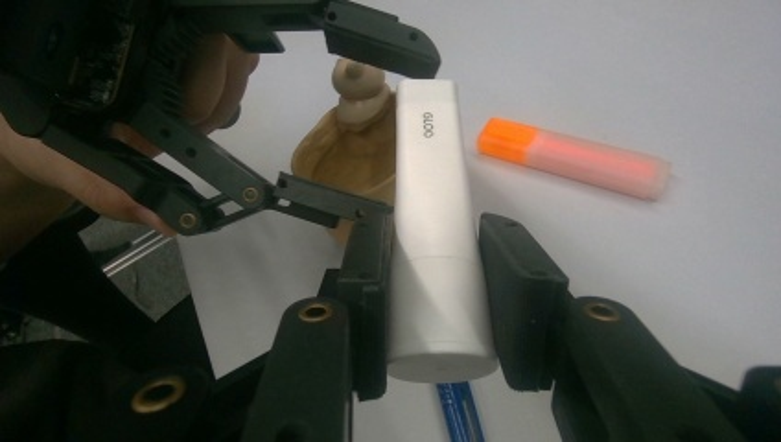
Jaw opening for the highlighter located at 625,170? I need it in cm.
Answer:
Around 2.5 centimetres, I'd say.
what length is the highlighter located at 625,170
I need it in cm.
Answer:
It measures roughly 11.1 centimetres.
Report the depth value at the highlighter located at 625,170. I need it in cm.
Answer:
Its depth is about 23.1 centimetres.
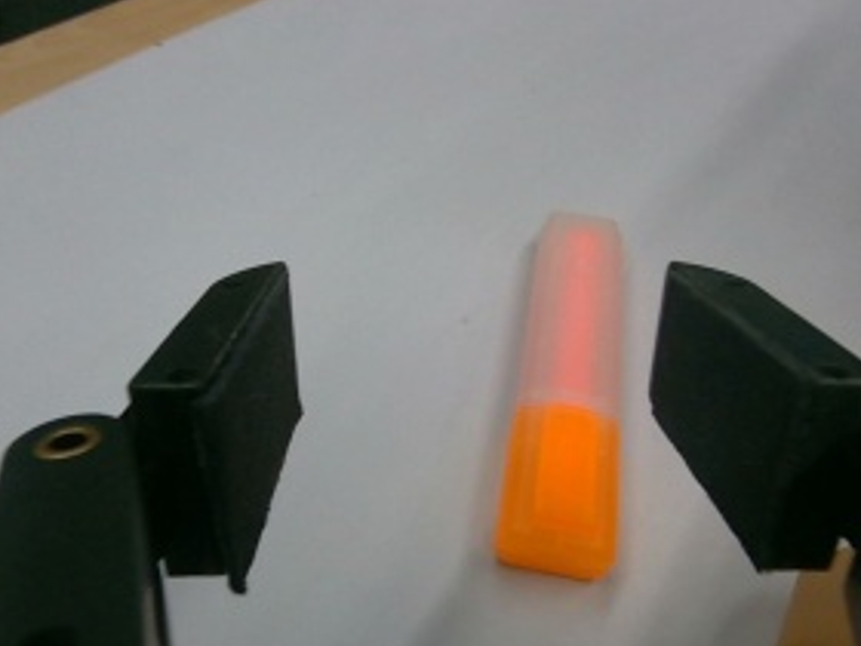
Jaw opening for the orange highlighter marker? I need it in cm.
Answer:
Around 2.6 centimetres, I'd say.
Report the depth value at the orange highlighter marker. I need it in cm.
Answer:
Its depth is about 14.3 centimetres.
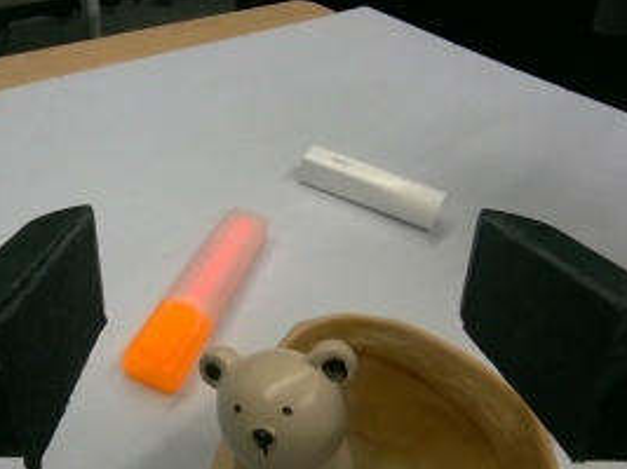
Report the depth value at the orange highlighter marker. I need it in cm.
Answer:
Its depth is about 21.4 centimetres.
